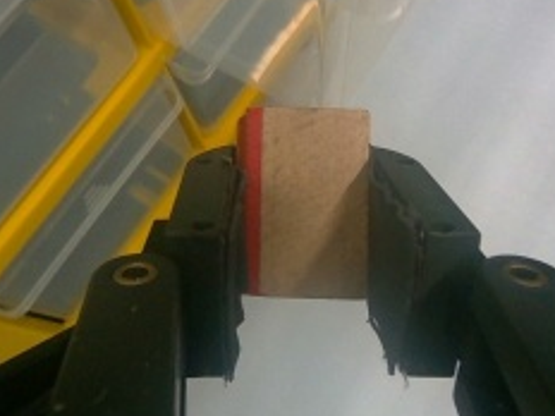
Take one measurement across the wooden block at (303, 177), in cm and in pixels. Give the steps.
Actual span ~ 3.2 cm
Endpoints: (301, 297), (305, 111)
Span in pixels = sqrt((305 - 301)**2 + (297 - 111)**2) = 186 px
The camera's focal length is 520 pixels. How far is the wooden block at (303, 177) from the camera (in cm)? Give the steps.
Depth = focal length * actual span / span in pixels = 520 * 3.2 / 186 = 8.9 cm
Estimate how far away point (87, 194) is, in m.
0.206
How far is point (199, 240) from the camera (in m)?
0.074
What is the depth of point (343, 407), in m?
0.256
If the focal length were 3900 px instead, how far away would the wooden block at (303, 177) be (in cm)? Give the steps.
Depth = focal length * actual span / span in pixels = 3900 * 3.2 / 186 = 67.1 cm
